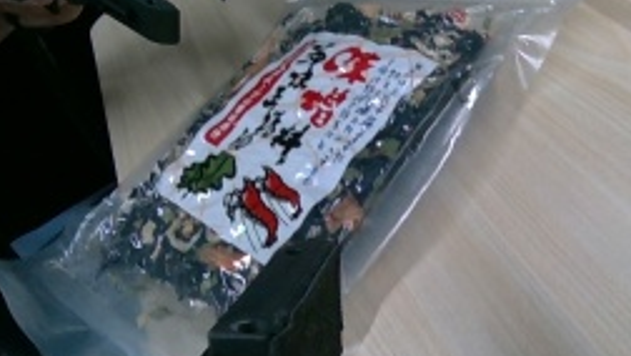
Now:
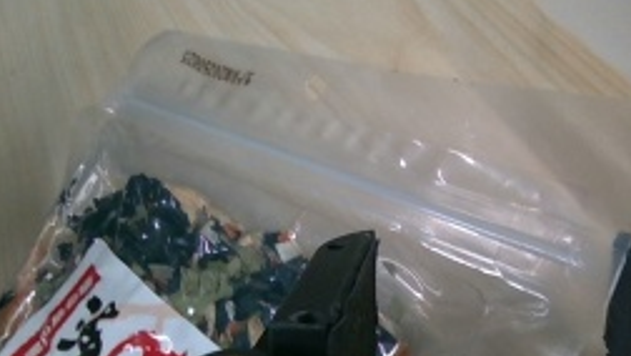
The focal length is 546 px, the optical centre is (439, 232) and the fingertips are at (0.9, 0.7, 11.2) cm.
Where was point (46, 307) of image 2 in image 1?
[281, 58]
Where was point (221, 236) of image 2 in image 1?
[391, 16]
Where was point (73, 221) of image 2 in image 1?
[289, 33]
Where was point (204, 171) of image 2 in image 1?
out of view
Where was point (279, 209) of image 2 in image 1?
[424, 3]
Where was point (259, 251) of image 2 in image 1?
[414, 19]
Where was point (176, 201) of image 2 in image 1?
[359, 12]
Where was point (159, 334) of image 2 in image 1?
[360, 47]
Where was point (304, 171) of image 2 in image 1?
out of view
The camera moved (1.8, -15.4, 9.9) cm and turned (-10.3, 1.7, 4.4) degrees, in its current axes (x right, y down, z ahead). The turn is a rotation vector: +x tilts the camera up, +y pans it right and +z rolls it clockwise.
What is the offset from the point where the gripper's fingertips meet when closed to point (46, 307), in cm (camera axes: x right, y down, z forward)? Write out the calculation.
Match in image 1: (281, 58)
Lens distortion: small
Corrected for the turn = (281, 58) rotated by (10.3, -1.7, -4.4) degrees = (232, -45)
Shift in y = -45 - 307 = -352 px
Pixels from centre = -45 - 232 = -277 px
Depth = (focal length * move down - pixels from centre * move ahead) / shift = (546 * (-15.4) - (-277) * 9.9) / (-352) = (-8408.4 - (-2742.3)) / (-352) = -5666.1 / (-352) = 16.1 cm
Right of the camera = (x - centre x) * depth / focal length = (46 - 439) * 16.1 / 546 = -11.6 cm
Down from the camera = (y - centre y) * depth / focal length = (307 - 232) * 16.1 / 546 = 2.2 cm
From the fingertips = (right, down, depth) - fingertips = (-11.6, 2.2, 16.1) - (0.9, 0.7, 11.2) = (-12.5, 1.5, 4.9) cm
Between the fingers? no
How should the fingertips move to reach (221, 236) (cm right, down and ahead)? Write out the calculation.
Match in image 1: (391, 16)
Lens distortion: small
Corrected for the turn = (391, 16) rotated by (10.3, -1.7, -4.4) degrees = (347, -103)
Shift in y = -103 - 236 = -339 px
Pixels from centre = -103 - 232 = -335 px
Depth = (focal length * move down - pixels from centre * move ahead) / shift = (546 * (-15.4) - (-335) * 9.9) / (-339) = (-8408.4 - (-3316.5)) / (-339) = -5091.9 / (-339) = 15.0 cm
Right of the camera = (x - centre x) * depth / focal length = (221 - 439) * 15.0 / 546 = -6.0 cm
Down from the camera = (y - centre y) * depth / focal length = (236 - 232) * 15.0 / 546 = 0.1 cm
From the fingertips = (right, down, depth) - fingertips = (-6.0, 0.1, 15.0) - (0.9, 0.7, 11.2) = (-6.9, -0.6, 3.8) cm
Between the fingers? no
